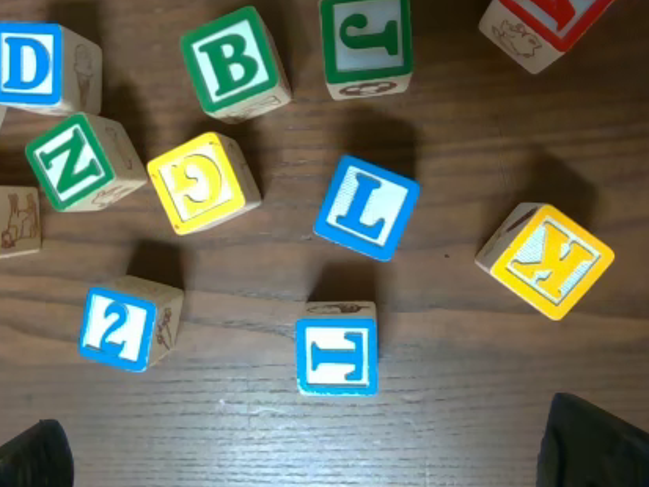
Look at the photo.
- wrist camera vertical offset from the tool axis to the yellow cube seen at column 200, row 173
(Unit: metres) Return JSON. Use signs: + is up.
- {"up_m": 0.024}
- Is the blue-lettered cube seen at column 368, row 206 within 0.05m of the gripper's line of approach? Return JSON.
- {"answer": true}
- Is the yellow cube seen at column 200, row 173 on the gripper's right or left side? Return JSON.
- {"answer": "left"}
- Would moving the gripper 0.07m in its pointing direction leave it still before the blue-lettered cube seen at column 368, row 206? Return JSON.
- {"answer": true}
